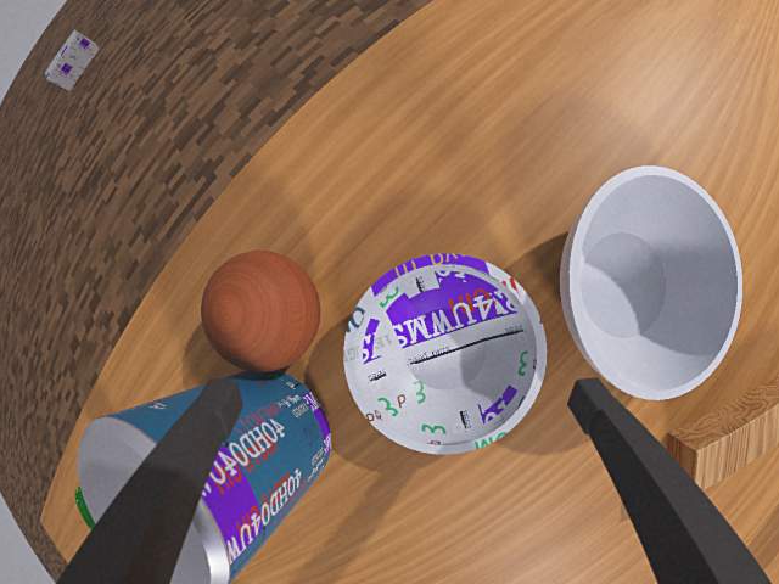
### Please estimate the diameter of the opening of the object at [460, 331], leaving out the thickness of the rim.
78 mm.

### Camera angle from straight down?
9°.

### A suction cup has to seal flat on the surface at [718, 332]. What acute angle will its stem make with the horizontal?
5°.

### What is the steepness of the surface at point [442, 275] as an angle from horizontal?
58°.

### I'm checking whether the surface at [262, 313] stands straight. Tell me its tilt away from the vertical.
57°.

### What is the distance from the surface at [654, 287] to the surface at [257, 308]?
193 mm.

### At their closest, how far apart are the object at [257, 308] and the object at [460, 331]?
15 mm.

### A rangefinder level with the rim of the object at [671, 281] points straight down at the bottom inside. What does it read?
42 mm.

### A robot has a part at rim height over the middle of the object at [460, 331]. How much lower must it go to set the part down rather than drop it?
26 mm.

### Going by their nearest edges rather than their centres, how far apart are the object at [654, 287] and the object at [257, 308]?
104 mm.

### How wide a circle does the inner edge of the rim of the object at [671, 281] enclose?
90 mm.

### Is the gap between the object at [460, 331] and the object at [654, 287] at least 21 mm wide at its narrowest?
No.

